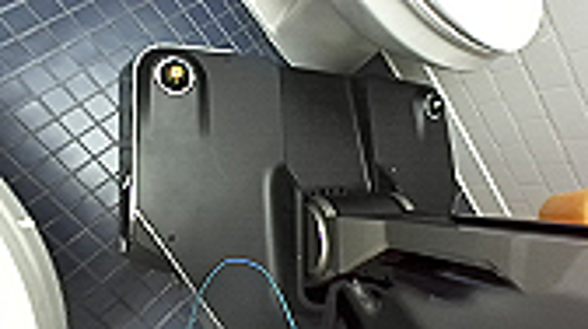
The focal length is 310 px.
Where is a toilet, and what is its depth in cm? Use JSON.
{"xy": [449, 33], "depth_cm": 47.2}
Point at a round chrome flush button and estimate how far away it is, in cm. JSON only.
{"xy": [173, 75], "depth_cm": 43.0}
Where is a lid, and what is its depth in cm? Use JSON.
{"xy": [498, 22], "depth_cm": 49.6}
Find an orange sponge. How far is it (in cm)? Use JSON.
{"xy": [565, 208], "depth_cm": 35.6}
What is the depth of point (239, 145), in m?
0.483
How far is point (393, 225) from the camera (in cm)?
33.9
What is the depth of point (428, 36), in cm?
49.2
